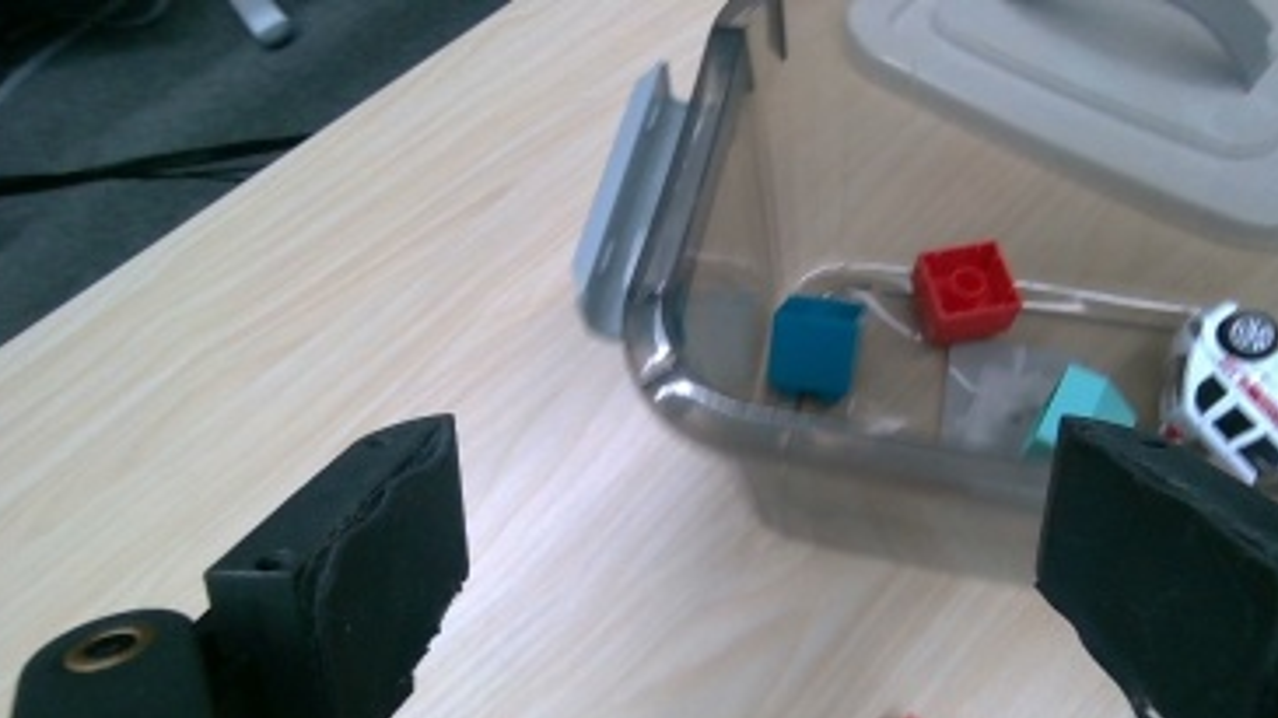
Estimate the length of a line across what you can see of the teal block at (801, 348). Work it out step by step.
True span ~ 3.2 cm
Edges: (771, 343), (854, 357)
Span in pixels = sqrt((854 - 771)**2 + (357 - 343)**2) = 84 px
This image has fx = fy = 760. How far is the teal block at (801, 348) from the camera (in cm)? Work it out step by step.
Distance from the camera = focal length * true span / span in pixels = 760 * 3.2 / 84 = 29.0 cm
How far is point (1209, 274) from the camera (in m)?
0.312
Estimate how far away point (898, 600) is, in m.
0.271
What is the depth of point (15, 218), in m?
1.344
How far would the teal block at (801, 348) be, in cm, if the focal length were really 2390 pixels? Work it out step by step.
Distance from the camera = focal length * true span / span in pixels = 2390 * 3.2 / 84 = 91.0 cm
